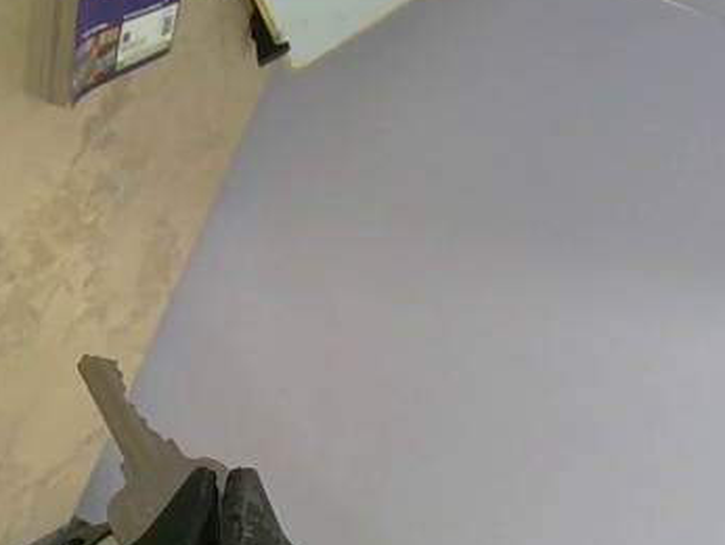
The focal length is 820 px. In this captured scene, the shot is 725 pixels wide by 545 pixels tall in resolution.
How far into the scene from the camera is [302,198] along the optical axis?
0.847 m

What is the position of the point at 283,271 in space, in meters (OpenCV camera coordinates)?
(-0.082, 0.000, 0.843)

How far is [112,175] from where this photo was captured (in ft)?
1.859

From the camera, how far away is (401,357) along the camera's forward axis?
32.58 inches

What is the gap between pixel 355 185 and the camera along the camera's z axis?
842 millimetres

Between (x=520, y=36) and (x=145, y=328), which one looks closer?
(x=145, y=328)

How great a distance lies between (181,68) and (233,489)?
528 millimetres

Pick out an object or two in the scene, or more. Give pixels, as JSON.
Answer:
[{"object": "single silver key", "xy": [124, 430]}]

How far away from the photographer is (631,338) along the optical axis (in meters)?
0.808

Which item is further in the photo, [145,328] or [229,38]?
[145,328]

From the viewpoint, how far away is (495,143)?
0.832 metres

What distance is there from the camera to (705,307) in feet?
2.638

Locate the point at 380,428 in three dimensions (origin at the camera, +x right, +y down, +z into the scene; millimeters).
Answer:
(17, 159, 825)

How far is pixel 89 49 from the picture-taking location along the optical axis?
42.7 centimetres

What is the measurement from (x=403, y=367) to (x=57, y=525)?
1.263 ft

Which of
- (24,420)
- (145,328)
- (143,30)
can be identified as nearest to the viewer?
(143,30)

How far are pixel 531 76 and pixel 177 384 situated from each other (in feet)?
1.550

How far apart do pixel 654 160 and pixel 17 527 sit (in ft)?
2.229
